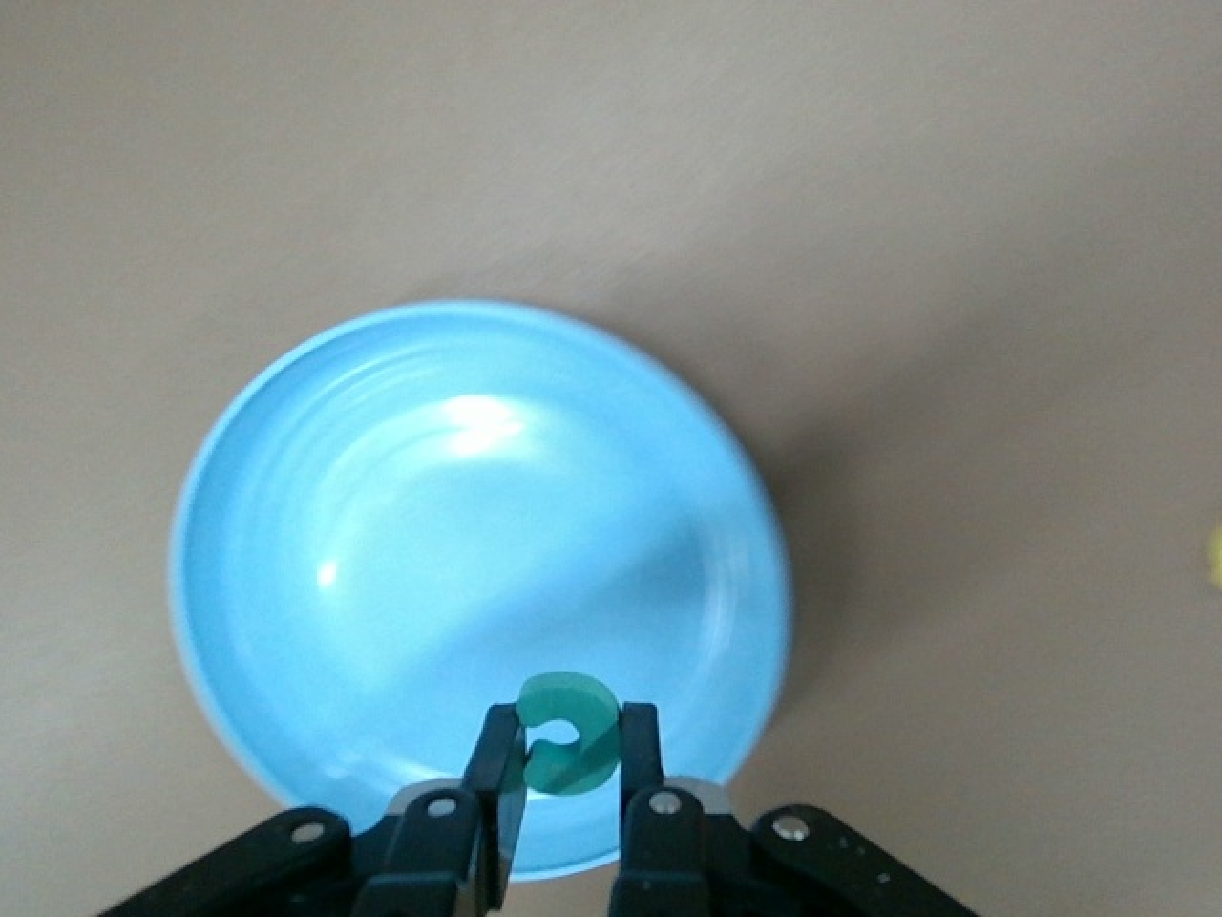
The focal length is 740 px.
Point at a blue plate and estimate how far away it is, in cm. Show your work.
Position in the image: (455, 501)
Edges: (173, 595), (773, 515)
Span in the image = sqrt((773 - 173)^2 + (595 - 515)^2) = 605 px
True span ≈ 19.3 cm
Distance from the camera = focal length * true span / span in the image = 740 * 19.3 / 605 = 23.6 cm
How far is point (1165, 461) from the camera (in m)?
0.232
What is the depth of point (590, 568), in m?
0.245
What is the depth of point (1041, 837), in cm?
26.5
